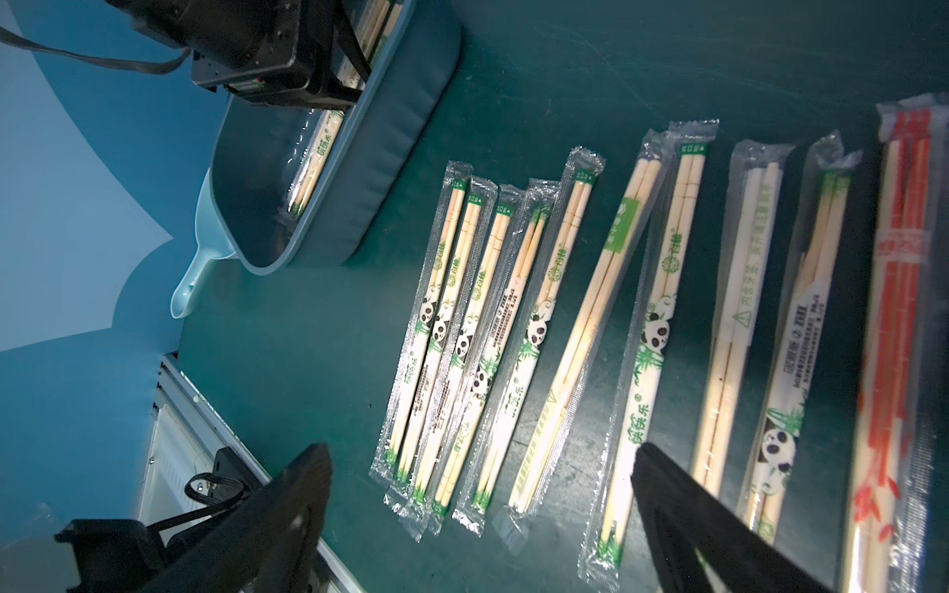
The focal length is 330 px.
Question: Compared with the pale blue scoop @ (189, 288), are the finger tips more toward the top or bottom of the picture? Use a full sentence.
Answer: The finger tips are closer to the bottom edge than the pale blue scoop @ (189, 288).

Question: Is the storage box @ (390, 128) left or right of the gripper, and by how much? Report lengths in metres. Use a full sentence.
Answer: Measured sideways from the fingers, the position of the storage box @ (390, 128) is 0.060 m to the left.

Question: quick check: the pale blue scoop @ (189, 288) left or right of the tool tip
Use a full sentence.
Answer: The lateral correction needed for the pale blue scoop @ (189, 288) is to the left.

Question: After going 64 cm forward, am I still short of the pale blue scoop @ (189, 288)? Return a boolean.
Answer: false

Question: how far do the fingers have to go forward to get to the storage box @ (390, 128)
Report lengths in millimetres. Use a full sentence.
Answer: Looking down the gripper's axis, the fingertips are behind the storage box @ (390, 128) by 190 mm.

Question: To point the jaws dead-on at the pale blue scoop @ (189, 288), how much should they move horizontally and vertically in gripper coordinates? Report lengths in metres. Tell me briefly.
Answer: You'd move 0.325 m to the left and 0.084 m down.

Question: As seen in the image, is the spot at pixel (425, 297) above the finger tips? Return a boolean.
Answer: True.

